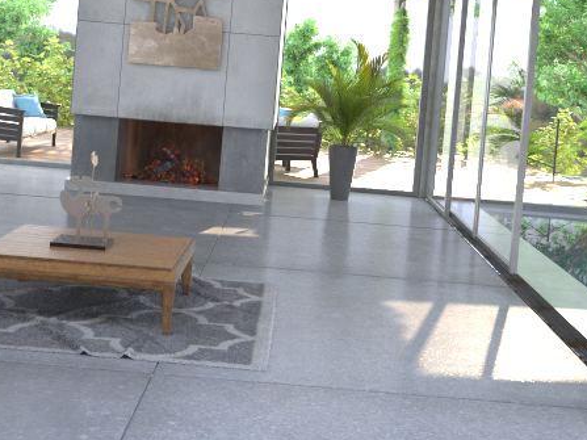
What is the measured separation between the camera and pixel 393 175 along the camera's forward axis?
547 inches

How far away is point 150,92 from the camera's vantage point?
38.2 feet

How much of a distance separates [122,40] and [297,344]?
6.28 meters

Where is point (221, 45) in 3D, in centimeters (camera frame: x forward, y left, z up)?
(1158, 73, 175)

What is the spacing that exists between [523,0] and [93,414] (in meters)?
5.64

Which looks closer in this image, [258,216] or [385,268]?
[385,268]

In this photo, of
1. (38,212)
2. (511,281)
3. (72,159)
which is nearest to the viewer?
(511,281)

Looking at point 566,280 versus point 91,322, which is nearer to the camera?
point 91,322

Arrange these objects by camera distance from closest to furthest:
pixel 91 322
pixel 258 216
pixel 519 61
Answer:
pixel 91 322 < pixel 519 61 < pixel 258 216

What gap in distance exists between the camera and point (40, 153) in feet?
45.5

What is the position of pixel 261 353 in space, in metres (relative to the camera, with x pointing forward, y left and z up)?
(5.77, 0.15, -0.65)

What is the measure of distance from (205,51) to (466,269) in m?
4.03

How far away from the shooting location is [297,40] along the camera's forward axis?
44.9 feet

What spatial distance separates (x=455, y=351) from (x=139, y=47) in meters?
6.33

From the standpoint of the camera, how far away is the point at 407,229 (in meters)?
10.9

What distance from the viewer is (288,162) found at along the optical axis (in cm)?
1388

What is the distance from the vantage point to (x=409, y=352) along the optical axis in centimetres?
608

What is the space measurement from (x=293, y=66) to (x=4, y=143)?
356cm

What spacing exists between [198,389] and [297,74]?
29.5 ft

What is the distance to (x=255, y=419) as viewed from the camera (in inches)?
187

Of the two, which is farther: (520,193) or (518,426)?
(520,193)

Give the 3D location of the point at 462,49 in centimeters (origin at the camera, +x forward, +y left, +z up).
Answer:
(1184, -174, 175)

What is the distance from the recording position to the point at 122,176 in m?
12.4
